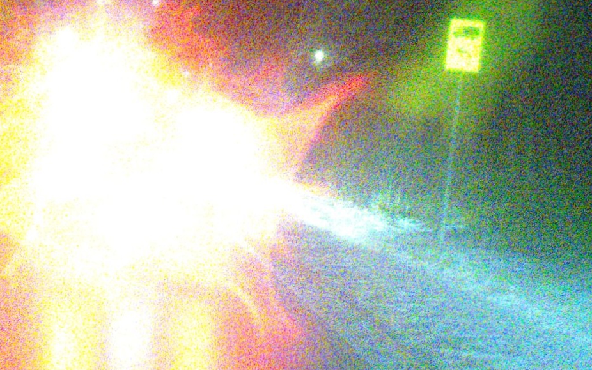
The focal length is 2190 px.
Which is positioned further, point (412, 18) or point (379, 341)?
point (412, 18)

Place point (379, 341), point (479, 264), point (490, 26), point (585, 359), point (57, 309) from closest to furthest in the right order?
1. point (585, 359)
2. point (379, 341)
3. point (57, 309)
4. point (479, 264)
5. point (490, 26)

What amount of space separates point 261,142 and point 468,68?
3320 cm

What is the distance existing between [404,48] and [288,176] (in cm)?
3304

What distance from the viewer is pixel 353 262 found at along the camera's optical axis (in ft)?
85.4

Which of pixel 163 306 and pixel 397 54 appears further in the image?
pixel 397 54

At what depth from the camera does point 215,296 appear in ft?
73.8

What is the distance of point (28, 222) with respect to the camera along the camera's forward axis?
2245 cm

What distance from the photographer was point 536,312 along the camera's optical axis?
18638 millimetres

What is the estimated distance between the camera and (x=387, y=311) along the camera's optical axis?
19.0m

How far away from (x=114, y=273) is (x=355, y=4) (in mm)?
5796

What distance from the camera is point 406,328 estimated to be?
17.7 metres

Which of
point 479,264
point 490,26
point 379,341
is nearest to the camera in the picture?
point 379,341

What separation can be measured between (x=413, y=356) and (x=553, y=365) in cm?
135

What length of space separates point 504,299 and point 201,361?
4.00m

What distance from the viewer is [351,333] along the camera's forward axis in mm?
17955

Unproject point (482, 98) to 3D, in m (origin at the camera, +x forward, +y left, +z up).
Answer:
(26.56, -2.25, 1.04)

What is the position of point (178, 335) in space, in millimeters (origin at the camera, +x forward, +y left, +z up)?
(22596, 1217, -1544)

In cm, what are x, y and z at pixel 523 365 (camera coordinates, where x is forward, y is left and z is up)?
(1436, -148, -117)

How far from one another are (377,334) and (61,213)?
6.00 meters

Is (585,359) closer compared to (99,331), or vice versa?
(585,359)

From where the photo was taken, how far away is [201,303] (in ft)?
74.0

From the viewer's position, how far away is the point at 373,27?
26.6 meters
